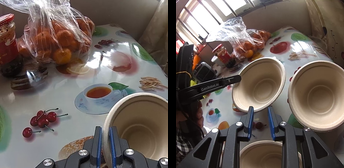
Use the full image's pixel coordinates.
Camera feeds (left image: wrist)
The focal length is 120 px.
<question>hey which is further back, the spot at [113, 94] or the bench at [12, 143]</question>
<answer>the spot at [113, 94]</answer>
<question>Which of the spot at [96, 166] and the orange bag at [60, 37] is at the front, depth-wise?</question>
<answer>the spot at [96, 166]</answer>
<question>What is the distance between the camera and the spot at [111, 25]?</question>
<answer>~42.5 cm</answer>
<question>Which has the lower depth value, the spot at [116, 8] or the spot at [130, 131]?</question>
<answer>the spot at [130, 131]</answer>
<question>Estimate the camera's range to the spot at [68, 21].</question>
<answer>~24.2 cm</answer>
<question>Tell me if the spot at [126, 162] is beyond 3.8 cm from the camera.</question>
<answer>yep</answer>
